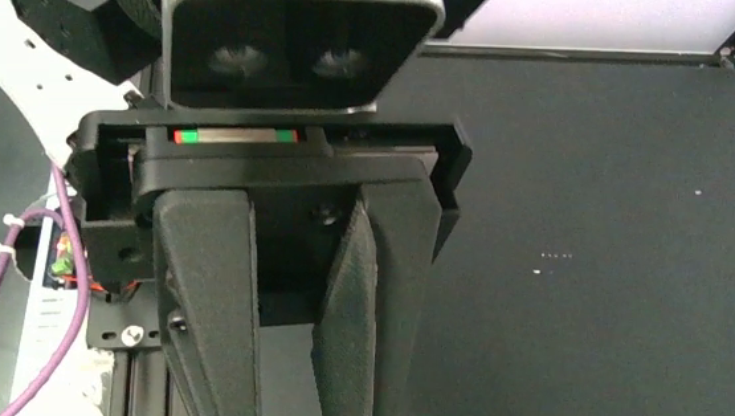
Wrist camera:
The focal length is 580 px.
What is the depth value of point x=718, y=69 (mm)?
Roughly 764 mm from the viewpoint.
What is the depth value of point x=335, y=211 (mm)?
I'd estimate 149 mm.
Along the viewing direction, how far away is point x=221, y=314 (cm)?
Roughly 12.5 cm.
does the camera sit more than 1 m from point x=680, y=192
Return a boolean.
false
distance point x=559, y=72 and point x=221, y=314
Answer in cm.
65.8 cm
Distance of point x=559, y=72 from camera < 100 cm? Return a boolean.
true
